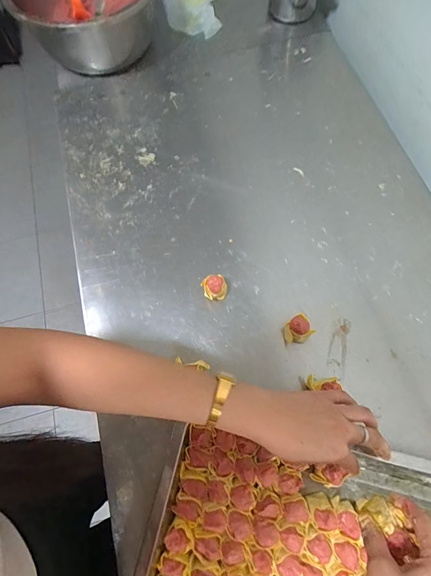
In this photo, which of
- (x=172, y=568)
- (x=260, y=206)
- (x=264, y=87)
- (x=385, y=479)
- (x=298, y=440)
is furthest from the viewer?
(x=264, y=87)

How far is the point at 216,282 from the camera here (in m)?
0.470

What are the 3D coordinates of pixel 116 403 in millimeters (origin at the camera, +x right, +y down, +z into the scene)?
(-90, 105, 293)

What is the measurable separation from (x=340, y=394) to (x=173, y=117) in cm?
56.0

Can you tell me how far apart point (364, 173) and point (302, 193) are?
11.7cm

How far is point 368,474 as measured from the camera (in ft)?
1.335

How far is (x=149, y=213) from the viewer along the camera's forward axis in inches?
21.72

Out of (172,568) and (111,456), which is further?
(111,456)

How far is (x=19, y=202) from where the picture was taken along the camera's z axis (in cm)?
153.8

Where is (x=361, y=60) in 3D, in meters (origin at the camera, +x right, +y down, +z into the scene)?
(0.290, -0.452, 0.640)

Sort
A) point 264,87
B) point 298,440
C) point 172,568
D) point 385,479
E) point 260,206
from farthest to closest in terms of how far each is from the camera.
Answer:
point 264,87 > point 260,206 > point 385,479 > point 172,568 > point 298,440

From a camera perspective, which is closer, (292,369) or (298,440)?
(298,440)

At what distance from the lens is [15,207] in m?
1.545

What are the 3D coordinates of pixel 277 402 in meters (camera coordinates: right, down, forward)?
(0.060, 0.111, 0.314)

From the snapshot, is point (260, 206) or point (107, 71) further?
point (107, 71)

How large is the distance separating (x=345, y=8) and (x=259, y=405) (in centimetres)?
79.9

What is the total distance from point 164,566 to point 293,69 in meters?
0.834

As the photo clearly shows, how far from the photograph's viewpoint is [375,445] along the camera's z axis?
0.328 m

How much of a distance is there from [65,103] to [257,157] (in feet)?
1.352

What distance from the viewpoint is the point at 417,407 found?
0.434 m

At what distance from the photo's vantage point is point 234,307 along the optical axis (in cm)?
48.9

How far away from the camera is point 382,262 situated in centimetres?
50.2

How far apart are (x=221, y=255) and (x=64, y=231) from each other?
117.5cm
